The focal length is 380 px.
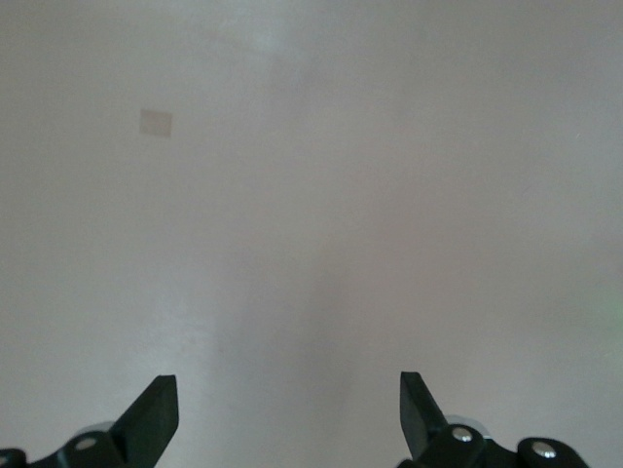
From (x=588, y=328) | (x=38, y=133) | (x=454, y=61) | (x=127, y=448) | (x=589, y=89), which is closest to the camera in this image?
(x=127, y=448)

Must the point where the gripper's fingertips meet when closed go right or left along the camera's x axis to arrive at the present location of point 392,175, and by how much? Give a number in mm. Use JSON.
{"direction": "right", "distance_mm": 97}

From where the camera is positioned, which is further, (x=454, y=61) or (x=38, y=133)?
(x=454, y=61)

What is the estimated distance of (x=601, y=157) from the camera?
1.486ft

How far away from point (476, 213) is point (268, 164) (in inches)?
9.75

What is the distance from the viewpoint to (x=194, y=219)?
391 millimetres

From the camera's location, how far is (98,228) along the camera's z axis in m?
0.378

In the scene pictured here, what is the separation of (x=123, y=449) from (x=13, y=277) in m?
0.360

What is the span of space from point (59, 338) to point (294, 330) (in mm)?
249

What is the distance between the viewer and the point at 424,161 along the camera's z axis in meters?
0.418

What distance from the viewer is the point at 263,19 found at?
36.3 centimetres

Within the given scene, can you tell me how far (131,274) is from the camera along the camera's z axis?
15.46 inches

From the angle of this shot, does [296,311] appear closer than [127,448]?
No

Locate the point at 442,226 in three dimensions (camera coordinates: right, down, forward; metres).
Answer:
(0.149, -0.013, 0.438)

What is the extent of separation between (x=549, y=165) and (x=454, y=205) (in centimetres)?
12.8

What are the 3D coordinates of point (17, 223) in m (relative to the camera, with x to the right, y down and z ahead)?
(-0.290, -0.014, 0.365)

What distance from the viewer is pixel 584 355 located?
0.511 metres

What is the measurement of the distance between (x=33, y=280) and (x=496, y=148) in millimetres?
516

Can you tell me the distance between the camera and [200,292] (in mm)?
408

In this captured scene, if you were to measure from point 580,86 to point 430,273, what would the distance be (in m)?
0.274

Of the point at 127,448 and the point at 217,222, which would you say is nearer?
the point at 127,448

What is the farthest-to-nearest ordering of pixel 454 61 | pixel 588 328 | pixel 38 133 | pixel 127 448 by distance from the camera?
pixel 588 328, pixel 454 61, pixel 38 133, pixel 127 448

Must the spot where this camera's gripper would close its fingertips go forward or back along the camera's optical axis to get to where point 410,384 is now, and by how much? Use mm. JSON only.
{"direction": "back", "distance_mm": 29}

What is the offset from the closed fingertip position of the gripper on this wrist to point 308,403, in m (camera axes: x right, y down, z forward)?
(0.003, 0.138, 0.293)

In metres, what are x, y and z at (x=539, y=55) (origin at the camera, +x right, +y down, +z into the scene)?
(0.250, -0.203, 0.414)

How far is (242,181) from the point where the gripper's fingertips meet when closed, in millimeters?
265

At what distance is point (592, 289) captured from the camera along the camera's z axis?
491 millimetres
